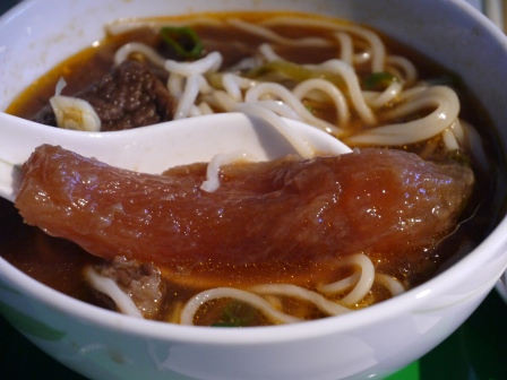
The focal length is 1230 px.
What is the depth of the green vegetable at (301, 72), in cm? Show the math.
Edge pixels: (246, 72), (343, 80)
True size ≈ 3.6 cm
Apparent size = sqrt((343 - 246)^2 + (80 - 72)^2) = 97 px
Distance = focal length * true size / apparent size = 1230 * 3.6 / 97 = 45.6 cm
